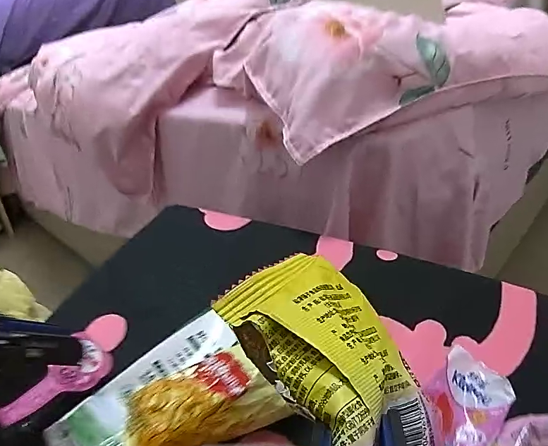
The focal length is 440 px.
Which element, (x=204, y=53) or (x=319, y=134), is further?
(x=204, y=53)

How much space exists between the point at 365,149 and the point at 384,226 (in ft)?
0.287

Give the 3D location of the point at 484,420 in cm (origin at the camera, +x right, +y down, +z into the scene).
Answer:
(12.1, 11.2, 21.1)

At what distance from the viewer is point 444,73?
17.04 inches

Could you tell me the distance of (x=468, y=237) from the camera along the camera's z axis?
481 millimetres

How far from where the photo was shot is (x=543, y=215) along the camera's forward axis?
4.395 ft

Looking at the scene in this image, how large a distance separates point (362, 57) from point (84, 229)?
0.978 meters

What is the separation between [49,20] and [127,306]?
195.8cm

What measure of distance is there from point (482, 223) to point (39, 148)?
1.186m

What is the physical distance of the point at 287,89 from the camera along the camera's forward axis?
42.5 centimetres

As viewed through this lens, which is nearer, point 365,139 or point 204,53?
point 365,139

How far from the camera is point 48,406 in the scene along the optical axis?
25.3cm

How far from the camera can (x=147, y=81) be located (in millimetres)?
623

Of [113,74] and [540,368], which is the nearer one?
[540,368]

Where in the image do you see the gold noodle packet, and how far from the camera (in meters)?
[192,406], 0.194 meters

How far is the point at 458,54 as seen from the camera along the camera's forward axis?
1.460 ft

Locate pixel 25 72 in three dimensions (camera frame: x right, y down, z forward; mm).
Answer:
(-978, -630, 1436)

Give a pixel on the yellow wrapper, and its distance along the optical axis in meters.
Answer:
[315, 338], 0.112 meters

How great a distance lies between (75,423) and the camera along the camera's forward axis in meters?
0.216
